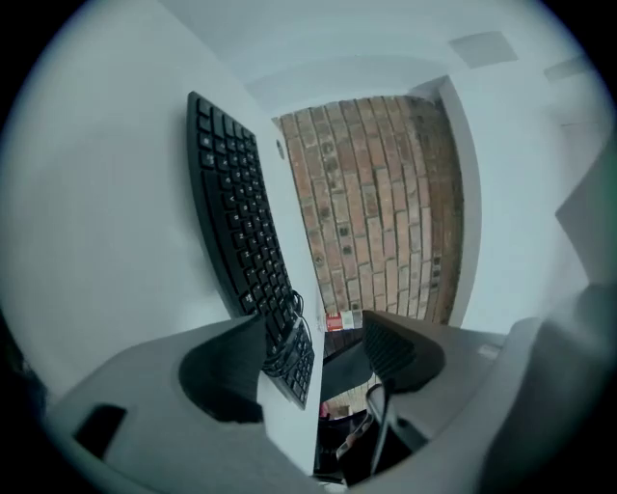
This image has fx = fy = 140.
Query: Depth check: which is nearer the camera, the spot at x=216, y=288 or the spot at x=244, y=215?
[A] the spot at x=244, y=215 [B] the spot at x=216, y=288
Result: B
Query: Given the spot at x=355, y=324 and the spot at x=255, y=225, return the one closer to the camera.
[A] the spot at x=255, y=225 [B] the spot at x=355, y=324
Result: A
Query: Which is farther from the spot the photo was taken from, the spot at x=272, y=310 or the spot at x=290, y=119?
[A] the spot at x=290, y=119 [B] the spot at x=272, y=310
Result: A
